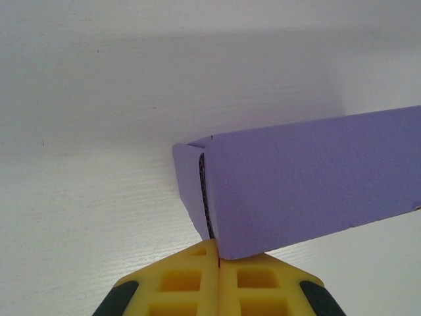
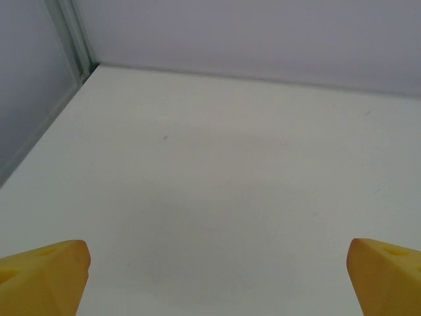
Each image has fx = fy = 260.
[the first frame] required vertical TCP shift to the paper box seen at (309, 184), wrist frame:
3 cm up
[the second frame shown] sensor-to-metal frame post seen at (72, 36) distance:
38 cm
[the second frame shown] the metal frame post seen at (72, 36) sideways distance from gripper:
21 cm to the left
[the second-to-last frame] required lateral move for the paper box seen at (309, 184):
right
